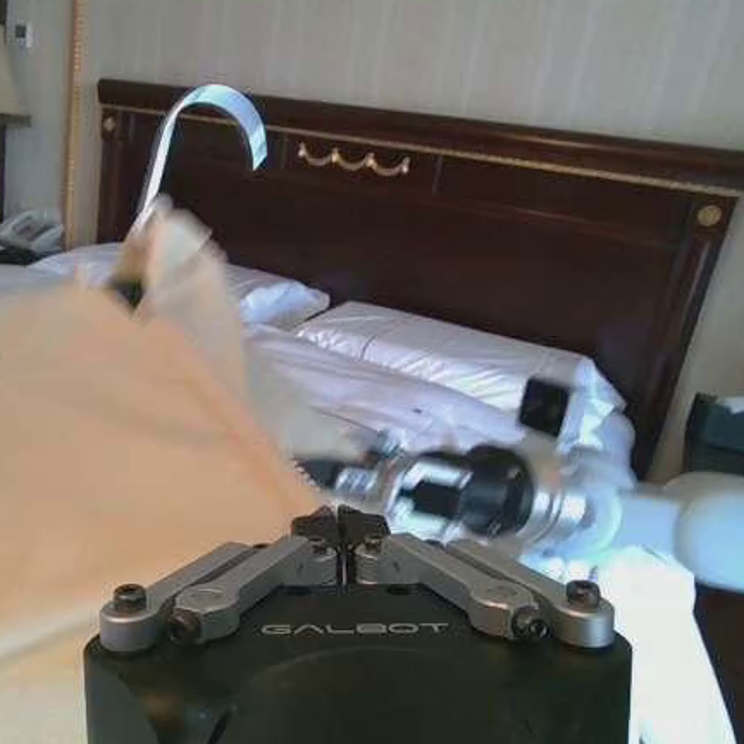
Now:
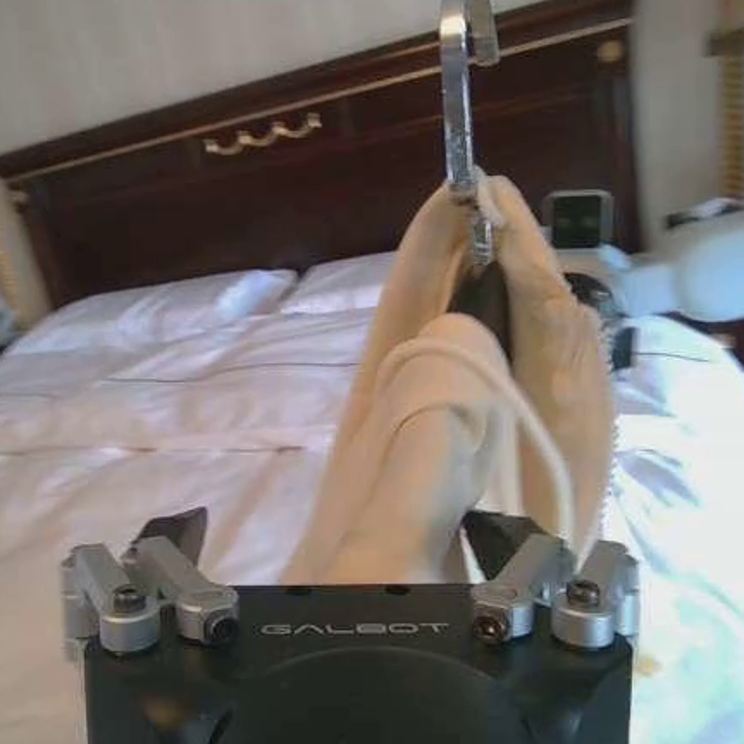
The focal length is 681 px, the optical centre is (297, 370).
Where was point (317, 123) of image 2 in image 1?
[405, 169]
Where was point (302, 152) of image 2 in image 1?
[381, 190]
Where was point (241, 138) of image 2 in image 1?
[333, 155]
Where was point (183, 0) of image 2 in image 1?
[331, 7]
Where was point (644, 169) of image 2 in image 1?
[698, 340]
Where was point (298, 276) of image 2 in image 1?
[332, 304]
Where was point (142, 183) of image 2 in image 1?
[225, 158]
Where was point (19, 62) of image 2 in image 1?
[161, 3]
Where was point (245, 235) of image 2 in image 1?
[300, 245]
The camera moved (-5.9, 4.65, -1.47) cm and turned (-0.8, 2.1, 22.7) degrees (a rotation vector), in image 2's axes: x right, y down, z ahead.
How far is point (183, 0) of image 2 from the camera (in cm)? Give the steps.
Same point in image 1: (331, 7)
Lens distortion: small
Without the rotation = (331, 7) rotated by (0.8, -2.1, -22.7) degrees = (161, 14)
Shift in x = 161 − 183 = -22 px
Pixels from centre = 161 − 297 = -136 px
Depth = (focal length × move right − pixels from centre × move ahead) ÷ shift = (681 × (-5.9) − (-136) × (-1.47)) ÷ (-22) = (-4017.9 − 199.92) ÷ (-22) = -4217.82 ÷ (-22) = 191.7 cm
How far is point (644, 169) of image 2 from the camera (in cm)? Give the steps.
Same point in image 1: (698, 340)
Lens distortion: small
Without the rotation = (698, 340) rotated by (0.8, -2.1, -22.7) degrees = (623, 186)
Shift in x = 623 − 644 = -21 px
Pixels from centre = 623 − 297 = 326 px
Depth = (focal length × move right − pixels from centre × move ahead) ÷ shift = (681 × (-5.9) − 326 × (-1.47)) ÷ (-21) = (-4017.9 − (-479.22)) ÷ (-21) = -3538.68 ÷ (-21) = 168.5 cm
